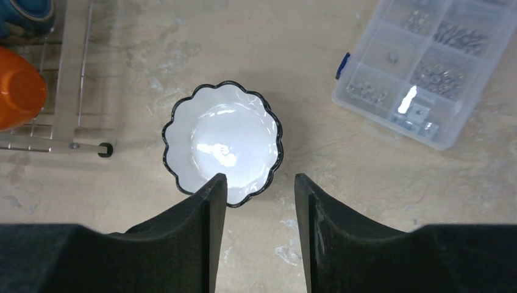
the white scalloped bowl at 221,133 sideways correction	5.4 centimetres to the left.
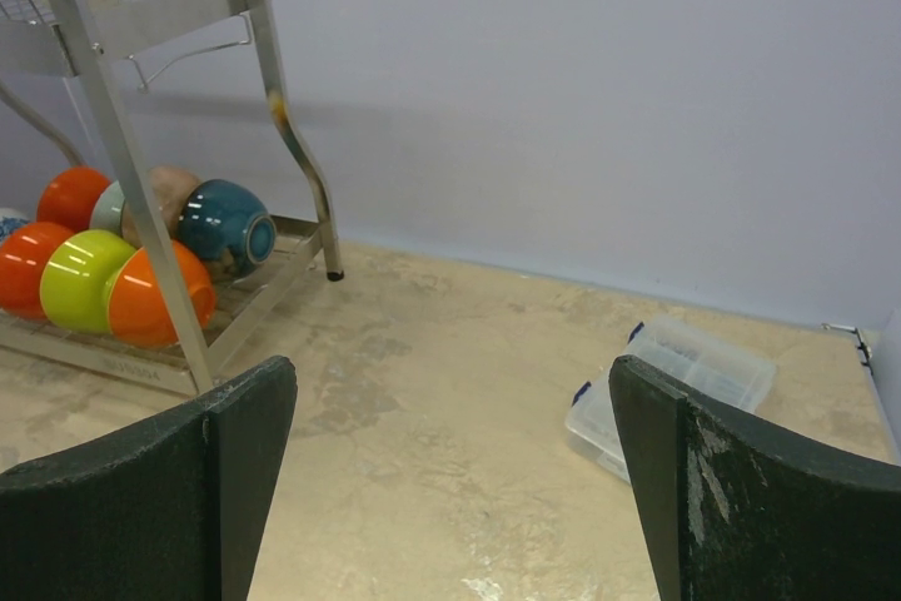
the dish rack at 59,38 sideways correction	23.5 centimetres to the left.
